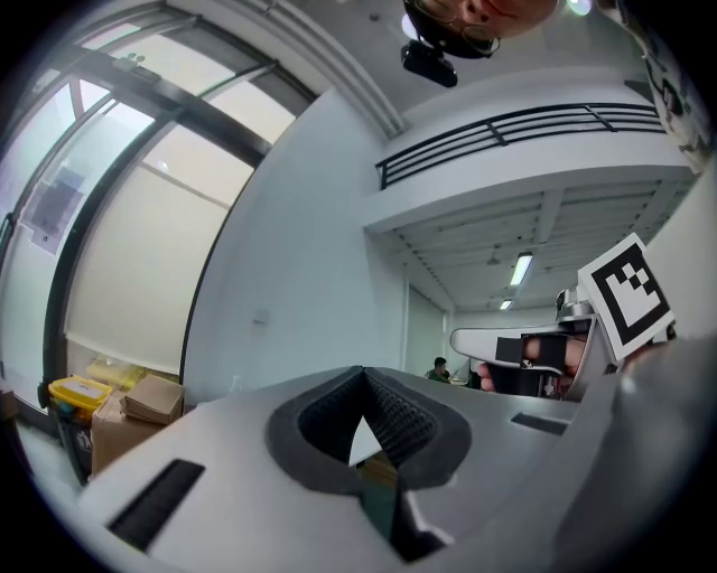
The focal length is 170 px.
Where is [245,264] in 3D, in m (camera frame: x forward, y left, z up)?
(0.882, 0.676, 0.121)

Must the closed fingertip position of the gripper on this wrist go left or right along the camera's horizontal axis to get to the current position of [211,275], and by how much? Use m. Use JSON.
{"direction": "left", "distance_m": 0.793}

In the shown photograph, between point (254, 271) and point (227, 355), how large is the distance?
51.0cm

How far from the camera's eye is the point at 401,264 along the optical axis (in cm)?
259.0

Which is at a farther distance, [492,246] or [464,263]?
[464,263]

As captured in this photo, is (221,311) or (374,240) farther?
(374,240)

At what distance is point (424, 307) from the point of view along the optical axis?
3852 millimetres

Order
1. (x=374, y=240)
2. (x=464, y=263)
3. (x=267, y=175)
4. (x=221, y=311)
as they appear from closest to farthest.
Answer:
(x=221, y=311) → (x=267, y=175) → (x=374, y=240) → (x=464, y=263)

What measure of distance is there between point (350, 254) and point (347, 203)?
56.8 centimetres

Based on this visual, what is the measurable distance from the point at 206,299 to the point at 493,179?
213.9cm

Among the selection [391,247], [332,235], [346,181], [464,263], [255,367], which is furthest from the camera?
[464,263]

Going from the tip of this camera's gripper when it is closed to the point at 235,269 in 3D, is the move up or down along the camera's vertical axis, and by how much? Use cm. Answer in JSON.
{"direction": "up", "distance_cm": 14.5}

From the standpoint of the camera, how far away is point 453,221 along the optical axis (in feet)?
6.149

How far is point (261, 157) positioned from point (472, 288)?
4.733 m

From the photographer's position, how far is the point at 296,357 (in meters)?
1.084

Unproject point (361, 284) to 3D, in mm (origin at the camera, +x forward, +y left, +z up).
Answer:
(1735, -5, 4)

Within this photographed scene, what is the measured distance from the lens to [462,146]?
1.489m

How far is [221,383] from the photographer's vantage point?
68.8 cm

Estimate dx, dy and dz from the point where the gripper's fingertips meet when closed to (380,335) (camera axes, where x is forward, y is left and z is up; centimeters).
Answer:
(182.8, -22.2, -53.7)

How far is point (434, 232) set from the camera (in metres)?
2.158

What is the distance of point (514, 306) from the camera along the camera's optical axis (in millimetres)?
4372

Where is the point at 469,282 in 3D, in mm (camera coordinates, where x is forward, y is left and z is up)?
(3541, -2537, 61)

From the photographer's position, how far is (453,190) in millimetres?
1262

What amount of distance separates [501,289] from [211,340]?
5.264 metres

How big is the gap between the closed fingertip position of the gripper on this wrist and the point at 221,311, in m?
1.000

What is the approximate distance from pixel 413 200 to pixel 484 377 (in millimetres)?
1683

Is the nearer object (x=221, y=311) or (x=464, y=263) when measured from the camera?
(x=221, y=311)
